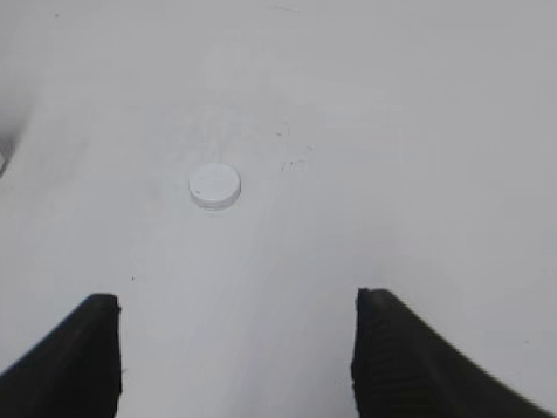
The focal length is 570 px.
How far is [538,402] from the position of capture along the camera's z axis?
0.35 meters

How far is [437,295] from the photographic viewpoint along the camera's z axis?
38.7 cm

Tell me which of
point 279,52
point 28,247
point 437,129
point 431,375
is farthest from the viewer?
point 279,52

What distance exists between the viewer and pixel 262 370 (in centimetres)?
35.1

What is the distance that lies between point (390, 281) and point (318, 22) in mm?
290

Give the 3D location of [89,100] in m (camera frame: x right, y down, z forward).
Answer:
(-0.164, -0.095, 0.493)

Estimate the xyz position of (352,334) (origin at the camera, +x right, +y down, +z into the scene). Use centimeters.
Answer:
(4.7, 8.0, 36.8)

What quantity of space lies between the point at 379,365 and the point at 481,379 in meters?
0.02

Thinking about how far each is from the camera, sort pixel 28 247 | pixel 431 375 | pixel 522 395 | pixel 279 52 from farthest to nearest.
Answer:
pixel 279 52 > pixel 28 247 > pixel 522 395 > pixel 431 375

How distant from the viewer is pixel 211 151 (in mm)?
459

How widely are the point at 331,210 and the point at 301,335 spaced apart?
0.339 ft

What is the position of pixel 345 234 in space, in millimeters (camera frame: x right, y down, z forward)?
(48, 18, 414)

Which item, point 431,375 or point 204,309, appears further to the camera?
point 204,309

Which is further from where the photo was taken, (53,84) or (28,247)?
(53,84)

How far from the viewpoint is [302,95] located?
50.2cm

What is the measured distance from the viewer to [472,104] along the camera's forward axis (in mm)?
500

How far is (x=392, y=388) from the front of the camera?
0.10 m

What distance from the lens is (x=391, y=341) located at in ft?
0.32

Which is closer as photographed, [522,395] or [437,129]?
[522,395]

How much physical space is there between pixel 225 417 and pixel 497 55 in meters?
0.40

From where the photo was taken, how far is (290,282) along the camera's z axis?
0.39 m

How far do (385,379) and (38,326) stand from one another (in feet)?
1.04

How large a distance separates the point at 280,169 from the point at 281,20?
19.2 cm
